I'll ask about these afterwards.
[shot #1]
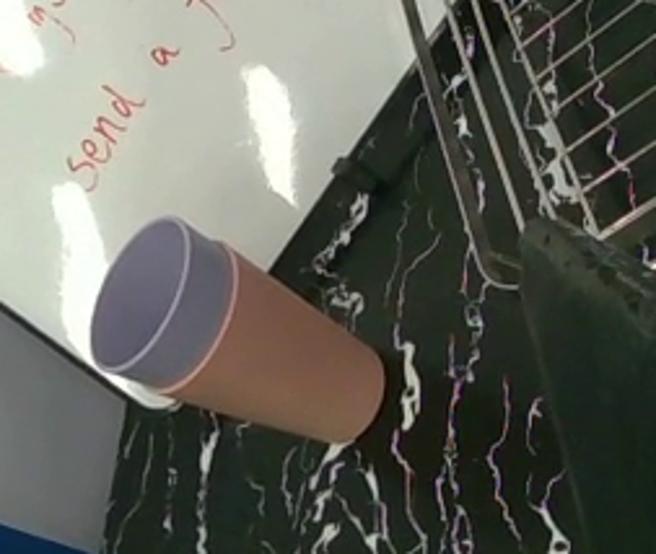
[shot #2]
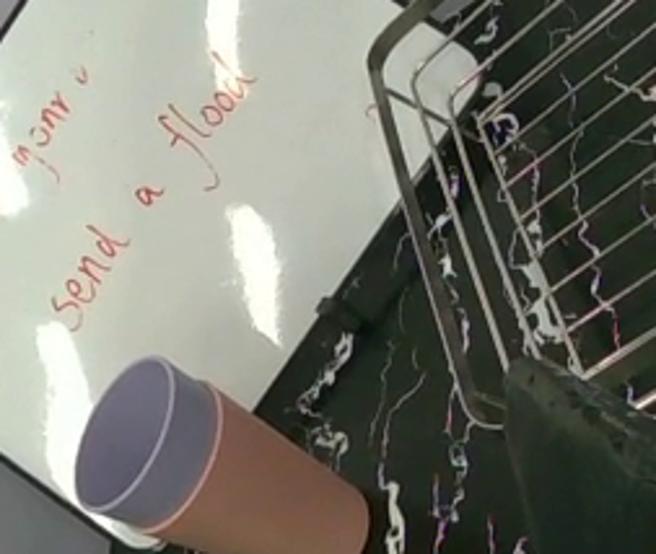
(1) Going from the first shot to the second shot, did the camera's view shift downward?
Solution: no
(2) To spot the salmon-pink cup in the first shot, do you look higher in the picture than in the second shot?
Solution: yes
